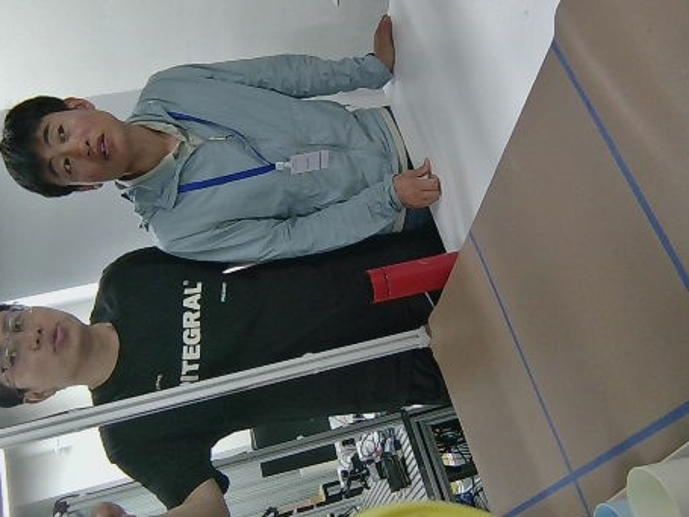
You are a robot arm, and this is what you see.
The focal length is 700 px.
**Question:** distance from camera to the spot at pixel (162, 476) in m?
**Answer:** 1.36 metres

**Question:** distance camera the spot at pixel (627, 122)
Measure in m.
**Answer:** 0.66 metres

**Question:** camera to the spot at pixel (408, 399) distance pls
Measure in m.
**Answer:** 1.54 metres

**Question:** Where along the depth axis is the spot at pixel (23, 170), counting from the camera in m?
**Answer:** 1.39 metres

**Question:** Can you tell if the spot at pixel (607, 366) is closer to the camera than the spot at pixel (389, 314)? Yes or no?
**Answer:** yes

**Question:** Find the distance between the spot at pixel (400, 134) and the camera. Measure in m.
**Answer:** 1.66 metres

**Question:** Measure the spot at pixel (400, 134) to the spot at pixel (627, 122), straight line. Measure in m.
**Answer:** 1.02 metres

